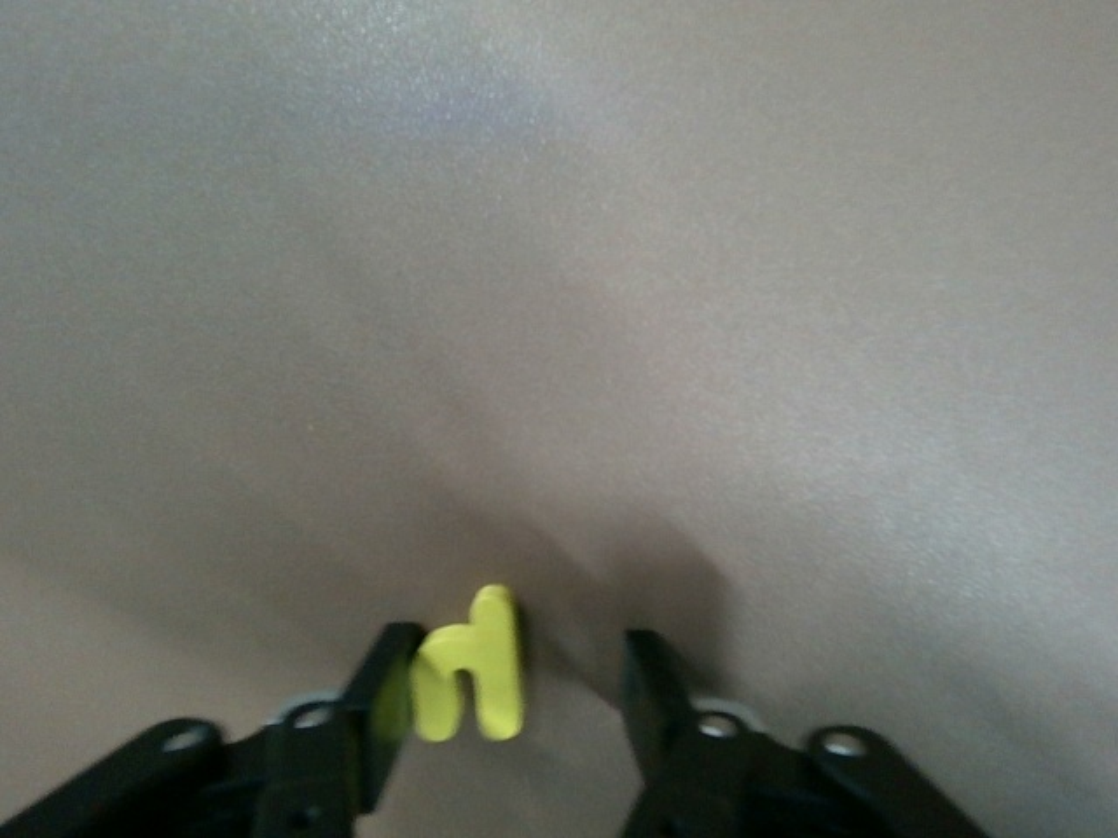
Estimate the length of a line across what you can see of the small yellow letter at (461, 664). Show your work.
True span: about 2.3 cm
Endpoints: (411, 668), (519, 660)
Span in the image = sqrt((519 - 411)^2 + (668 - 660)^2) = 108 px
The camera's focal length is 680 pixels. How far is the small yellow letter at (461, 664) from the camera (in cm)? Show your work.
Depth = focal length * true span / span in the image = 680 * 2.3 / 108 = 14.5 cm
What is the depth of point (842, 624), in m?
0.147
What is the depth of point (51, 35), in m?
0.135
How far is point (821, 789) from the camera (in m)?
0.099
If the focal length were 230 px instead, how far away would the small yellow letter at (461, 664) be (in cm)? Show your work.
Depth = focal length * true span / span in the image = 230 * 2.3 / 108 = 4.9 cm
